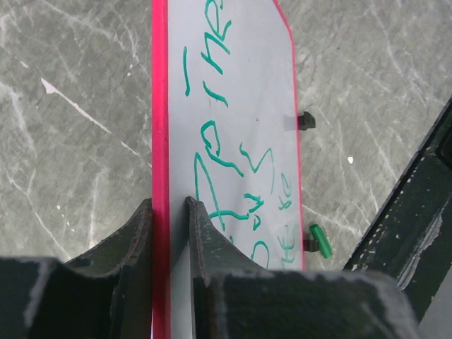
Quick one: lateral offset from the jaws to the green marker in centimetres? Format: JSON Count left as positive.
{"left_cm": -16.5}
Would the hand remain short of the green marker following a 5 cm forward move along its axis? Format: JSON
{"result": true}
